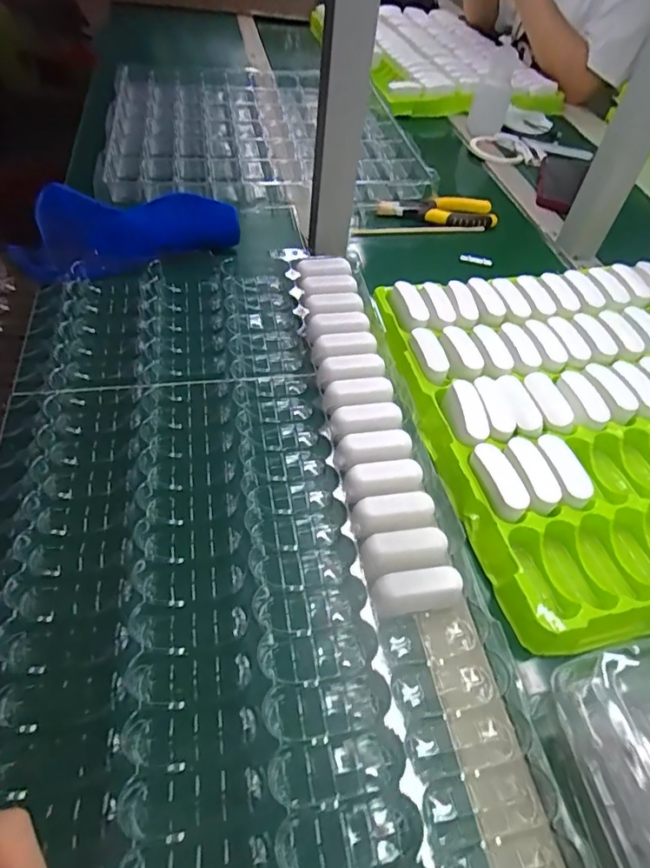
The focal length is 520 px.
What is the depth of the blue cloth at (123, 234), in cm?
60.1
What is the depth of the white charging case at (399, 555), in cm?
37.7
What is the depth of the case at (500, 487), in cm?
41.6
